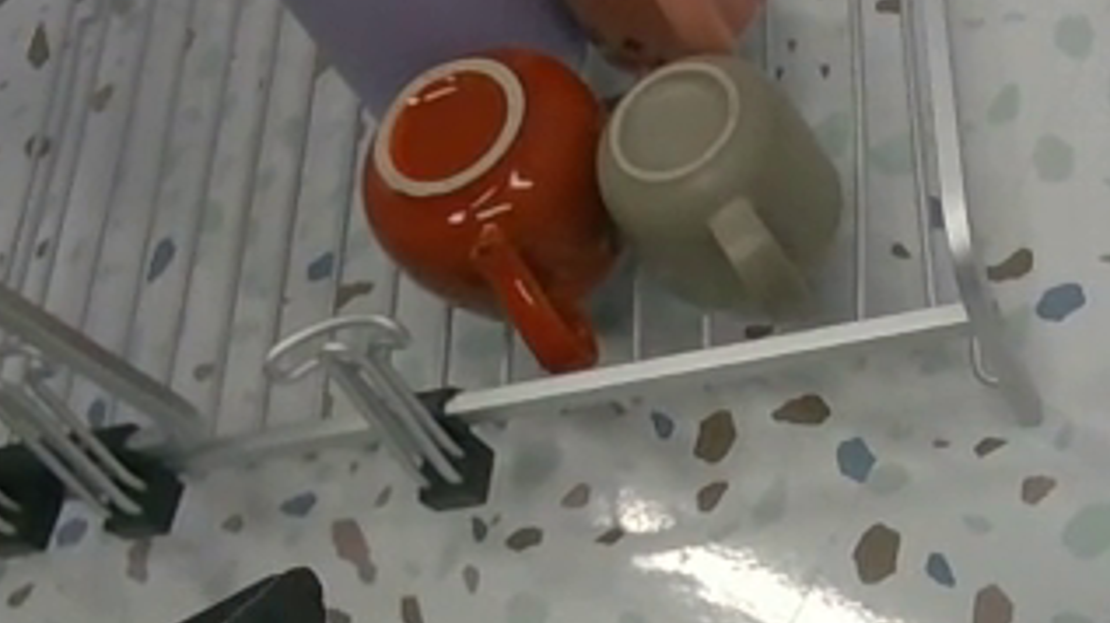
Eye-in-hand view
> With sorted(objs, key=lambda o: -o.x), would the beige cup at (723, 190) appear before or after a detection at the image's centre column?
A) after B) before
B
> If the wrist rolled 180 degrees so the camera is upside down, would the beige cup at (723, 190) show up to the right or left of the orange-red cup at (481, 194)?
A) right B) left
B
